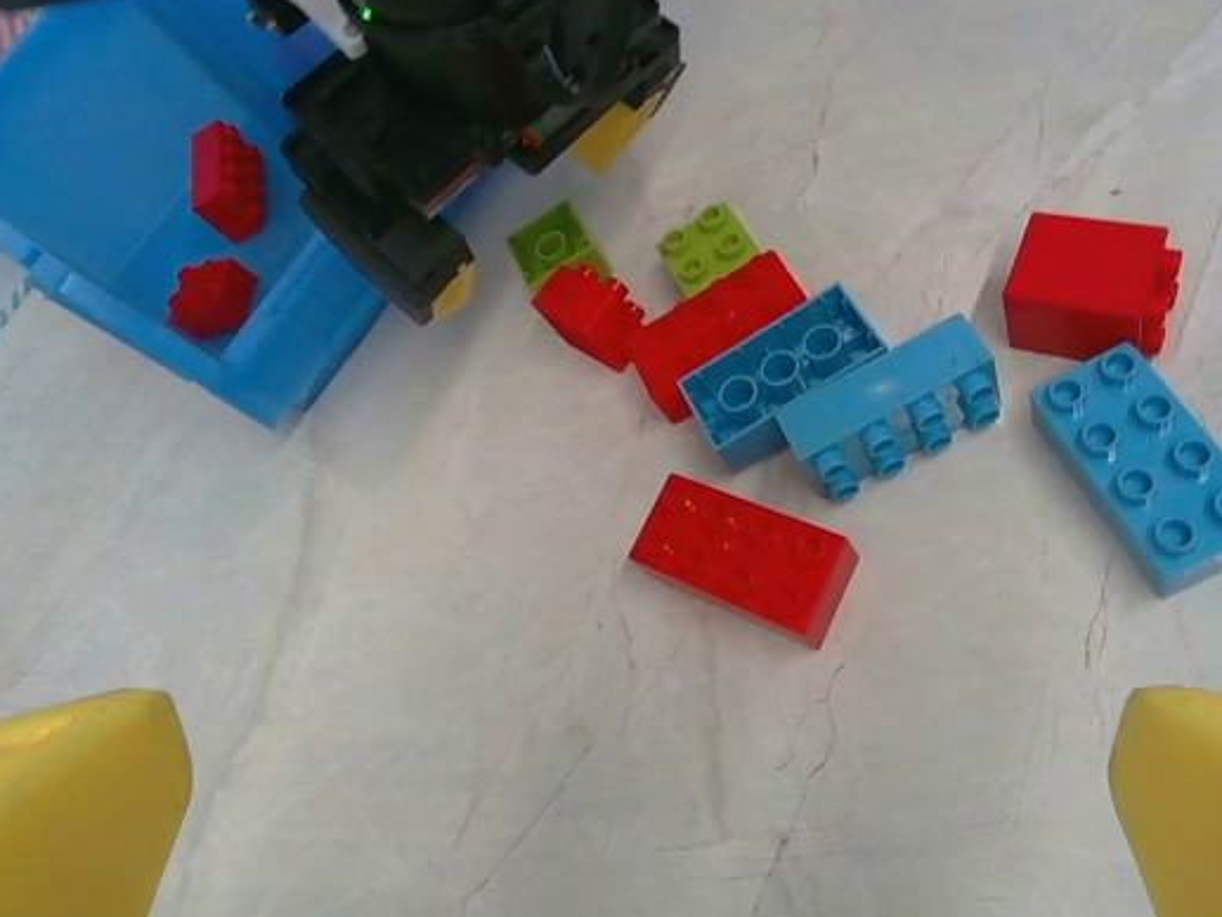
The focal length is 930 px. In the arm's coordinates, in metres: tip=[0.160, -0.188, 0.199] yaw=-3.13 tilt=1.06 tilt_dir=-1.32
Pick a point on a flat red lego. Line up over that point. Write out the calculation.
Flat red lego: pixel (743, 556)
Going straight down, the gripper lands at: (926, 873)
Gap right in the picture ≈ -0.038 m
Gap up in the picture ≈ 0.086 m
Picture right, in the arm's axes = (cos(yaw), sin(yaw)) = (cos(-3.13), sin(-3.13)) = (-1.000, -0.012)
Picture up, in the arm's axes = (-sin(yaw), cos(yaw)) = (0.012, -1.000)
Move = gap right · picture right + gap up · picture up = -0.038 · (-1.000, -0.012) + 0.086 · (0.012, -1.000) = (0.039, -0.086) m
New position = tip + move = (0.160, -0.188) + (0.039, -0.086) = (0.199, -0.274) m
Length of the move = √(0.039² + (-0.086)²) = 0.094 m
Lined up before moving (within 0.02 m)? 0.094 ≥ 0.02, so no
